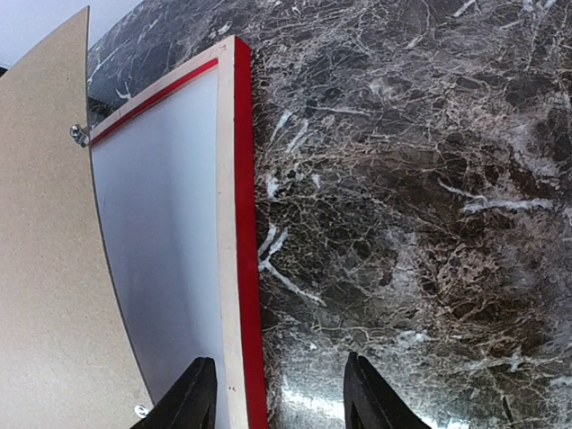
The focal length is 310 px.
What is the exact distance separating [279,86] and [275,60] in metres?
0.024

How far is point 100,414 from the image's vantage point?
14.2 cm

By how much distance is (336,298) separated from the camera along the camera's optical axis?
162mm

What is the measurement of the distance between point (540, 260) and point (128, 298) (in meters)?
0.314

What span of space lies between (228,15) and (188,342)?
0.923 ft

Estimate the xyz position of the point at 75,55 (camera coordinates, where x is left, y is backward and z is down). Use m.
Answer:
(0.143, -0.157, -0.109)

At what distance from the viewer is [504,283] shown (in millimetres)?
118

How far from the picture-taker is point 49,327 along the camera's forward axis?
14.6cm

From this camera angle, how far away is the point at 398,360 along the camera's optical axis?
139mm

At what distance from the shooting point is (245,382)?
163mm

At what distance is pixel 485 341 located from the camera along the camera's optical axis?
11.8cm

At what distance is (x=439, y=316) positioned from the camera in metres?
0.133

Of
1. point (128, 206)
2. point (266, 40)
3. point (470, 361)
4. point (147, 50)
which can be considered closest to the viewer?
point (470, 361)

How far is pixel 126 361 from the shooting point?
14.5cm

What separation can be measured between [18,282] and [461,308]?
0.263m

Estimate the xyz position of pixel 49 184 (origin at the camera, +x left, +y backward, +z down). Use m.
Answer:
(0.147, -0.151, -0.019)

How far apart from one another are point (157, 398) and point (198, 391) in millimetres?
211

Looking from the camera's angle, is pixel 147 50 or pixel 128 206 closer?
pixel 128 206

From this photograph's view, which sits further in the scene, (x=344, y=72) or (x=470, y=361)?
(x=344, y=72)

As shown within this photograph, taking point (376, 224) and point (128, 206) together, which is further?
point (128, 206)

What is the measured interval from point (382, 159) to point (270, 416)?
0.173 meters

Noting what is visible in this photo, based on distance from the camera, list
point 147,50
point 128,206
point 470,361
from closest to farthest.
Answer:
point 470,361 < point 128,206 < point 147,50

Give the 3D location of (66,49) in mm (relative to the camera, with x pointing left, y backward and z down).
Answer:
(155, -157, -117)
